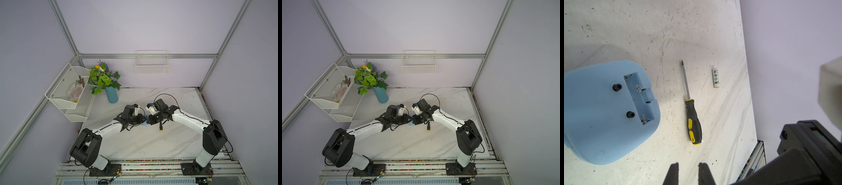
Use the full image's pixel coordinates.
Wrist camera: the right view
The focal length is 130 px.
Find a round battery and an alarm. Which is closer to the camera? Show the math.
Round battery: at (716, 78), depth ≈ 34.0 cm
Alarm: at (602, 112), depth ≈ 12.1 cm
Depths: 12.1 < 34.0
Closer: alarm
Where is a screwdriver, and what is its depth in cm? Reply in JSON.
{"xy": [693, 123], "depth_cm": 24.8}
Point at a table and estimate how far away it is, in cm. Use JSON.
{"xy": [609, 23], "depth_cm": 16.5}
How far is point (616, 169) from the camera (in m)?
0.161
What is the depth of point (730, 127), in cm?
40.7
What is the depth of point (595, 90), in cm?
11.8
